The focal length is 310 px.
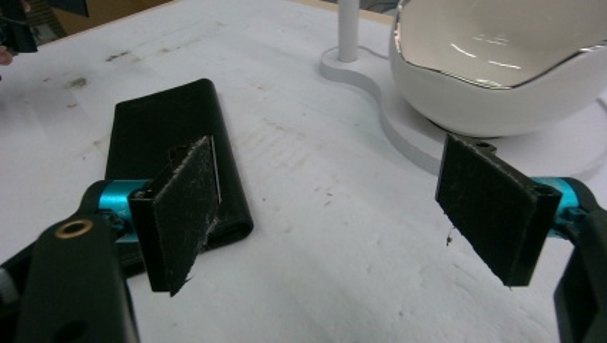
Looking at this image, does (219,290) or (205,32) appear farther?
(205,32)

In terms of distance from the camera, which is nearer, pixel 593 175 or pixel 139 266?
pixel 139 266

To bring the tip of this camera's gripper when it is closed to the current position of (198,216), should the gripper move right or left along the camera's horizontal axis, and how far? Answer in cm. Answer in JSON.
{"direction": "left", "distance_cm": 4.1}

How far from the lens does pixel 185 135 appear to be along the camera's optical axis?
0.826ft

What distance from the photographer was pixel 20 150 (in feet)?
0.940

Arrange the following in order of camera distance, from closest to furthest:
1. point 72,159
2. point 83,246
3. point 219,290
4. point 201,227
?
1. point 83,246
2. point 201,227
3. point 219,290
4. point 72,159

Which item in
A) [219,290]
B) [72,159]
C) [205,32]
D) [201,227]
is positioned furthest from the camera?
[205,32]

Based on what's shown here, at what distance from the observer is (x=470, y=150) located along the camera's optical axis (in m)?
0.093

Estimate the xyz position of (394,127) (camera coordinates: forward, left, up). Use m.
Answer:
(0.241, -0.071, 0.033)

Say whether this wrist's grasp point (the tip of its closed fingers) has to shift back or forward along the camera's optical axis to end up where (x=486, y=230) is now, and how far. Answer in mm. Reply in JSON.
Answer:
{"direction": "back", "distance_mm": 26}

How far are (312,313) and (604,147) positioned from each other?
0.734ft

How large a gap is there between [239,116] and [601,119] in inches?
11.36

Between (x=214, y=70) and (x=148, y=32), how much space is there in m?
0.198

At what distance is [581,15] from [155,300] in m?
0.319

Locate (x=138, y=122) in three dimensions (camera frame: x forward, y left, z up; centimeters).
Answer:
(27.2, 14.5, 4.3)

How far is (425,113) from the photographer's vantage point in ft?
0.727

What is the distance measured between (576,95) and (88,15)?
0.424m

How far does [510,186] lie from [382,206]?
0.130m

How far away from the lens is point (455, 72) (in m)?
0.246

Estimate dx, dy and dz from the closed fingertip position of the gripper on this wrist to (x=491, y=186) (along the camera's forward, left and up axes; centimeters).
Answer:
(-2.9, -4.2, 0.2)

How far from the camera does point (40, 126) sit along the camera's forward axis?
313mm

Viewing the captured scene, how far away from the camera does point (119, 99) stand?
13.28 inches

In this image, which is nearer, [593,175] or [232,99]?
[593,175]

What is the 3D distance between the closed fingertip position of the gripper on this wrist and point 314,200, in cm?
10.2

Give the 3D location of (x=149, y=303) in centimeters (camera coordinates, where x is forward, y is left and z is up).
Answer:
(17.3, 8.6, -7.4)

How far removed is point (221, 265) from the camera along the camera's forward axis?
0.610 feet

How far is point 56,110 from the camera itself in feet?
1.088
